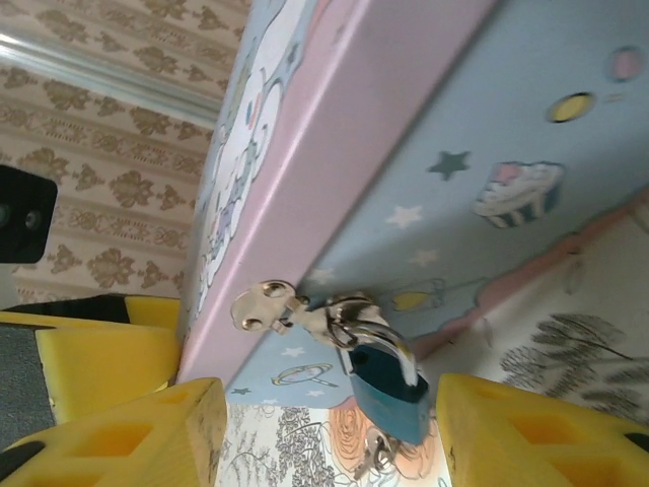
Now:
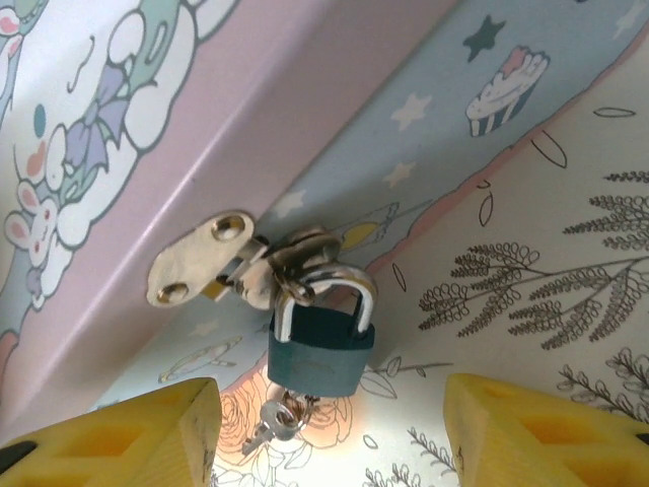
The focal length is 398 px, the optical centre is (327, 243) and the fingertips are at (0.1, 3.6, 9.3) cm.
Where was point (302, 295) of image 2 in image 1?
[347, 342]
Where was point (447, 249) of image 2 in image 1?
[533, 312]
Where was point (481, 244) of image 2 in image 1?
[564, 312]
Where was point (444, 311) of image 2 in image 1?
[521, 375]
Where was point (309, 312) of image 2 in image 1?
[377, 357]
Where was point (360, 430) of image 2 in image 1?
[438, 471]
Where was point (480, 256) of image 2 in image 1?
[561, 325]
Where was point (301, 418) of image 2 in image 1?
[391, 448]
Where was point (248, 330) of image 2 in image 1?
[336, 360]
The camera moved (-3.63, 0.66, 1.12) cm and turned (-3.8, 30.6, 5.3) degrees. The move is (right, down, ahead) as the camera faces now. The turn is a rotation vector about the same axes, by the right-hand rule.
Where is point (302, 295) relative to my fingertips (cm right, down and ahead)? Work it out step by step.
Same point in image 1: (347, 342)
Lens distortion: small
With the camera's turn undone = (347, 342) rotated by (3.8, -30.6, -5.3) degrees = (129, 332)
Parallax in x = 129 - 302 = -173 px
Pixels from centre = 129 - 327 = -198 px
Depth = (focal length * move right - pixels from centre * move ahead) / parallax = (398 * (-3.63) - (-198) * 1.12) / (-173) = (-1444.74 - (-221.76)) / (-173) = -1222.98 / (-173) = 7.1 cm
Right of the camera = (x - centre x) * depth / focal length = (302 - 327) * 7.1 / 398 = -0.4 cm
Down from the camera = (y - centre y) * depth / focal length = (295 - 243) * 7.1 / 398 = 0.9 cm
From the fingertips = (right, down, depth) - fingertips = (-0.4, 0.9, 7.1) - (0.1, 3.6, 9.3) = (-0.5, -2.7, -2.2) cm
Would closing now pinch that exact spot? no
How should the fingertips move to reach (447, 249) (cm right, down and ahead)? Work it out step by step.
Same point in image 1: (533, 312)
Lens distortion: small
With the camera's turn undone = (533, 312) rotated by (3.8, -30.6, -5.3) degrees = (308, 271)
Parallax in x = 308 - 447 = -139 px
Pixels from centre = 308 - 327 = -19 px
Depth = (focal length * move right - pixels from centre * move ahead) / parallax = (398 * (-3.63) - (-19) * 1.12) / (-139) = (-1444.74 - (-21.28)) / (-139) = -1423.46 / (-139) = 10.2 cm
Right of the camera = (x - centre x) * depth / focal length = (447 - 327) * 10.2 / 398 = 3.1 cm
Down from the camera = (y - centre y) * depth / focal length = (249 - 243) * 10.2 / 398 = 0.2 cm
From the fingertips = (right, down, depth) - fingertips = (3.1, 0.2, 10.2) - (0.1, 3.6, 9.3) = (3.0, -3.4, 0.9) cm
Would closing now pinch that exact spot? no
